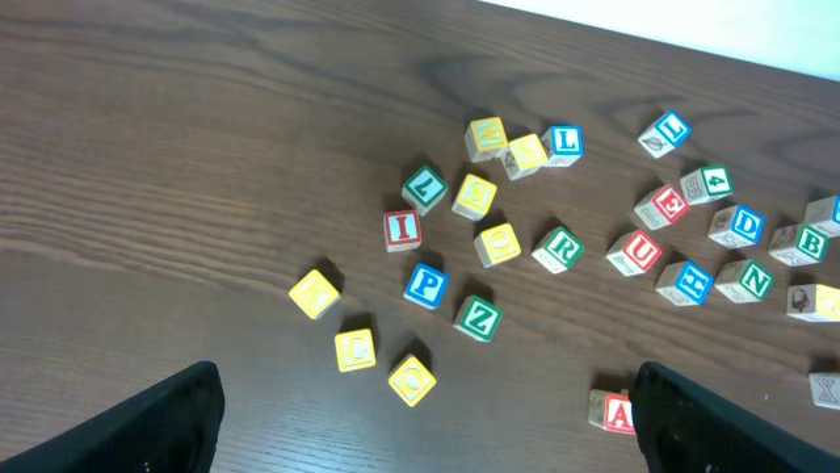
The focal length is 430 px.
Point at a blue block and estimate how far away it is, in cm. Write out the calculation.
Position in the image: (429, 281)
Opposite edges: (411, 279), (444, 294)
Size in the image = sqrt((444 - 411)**2 + (294 - 279)**2) = 36 px
Physical size ~ 3.1 cm
Distance = focal length * physical size / size in the image = 430 * 3.1 / 36 = 37.0 cm
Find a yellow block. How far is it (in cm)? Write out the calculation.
Position in the image: (313, 293)
Opposite edges: (300, 280), (327, 307)
Size in the image = sqrt((327 - 300)**2 + (307 - 280)**2) = 38 px
Physical size ~ 3.2 cm
Distance = focal length * physical size / size in the image = 430 * 3.2 / 38 = 36.2 cm
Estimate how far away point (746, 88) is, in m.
0.483
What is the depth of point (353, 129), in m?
0.420
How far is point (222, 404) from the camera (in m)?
0.097
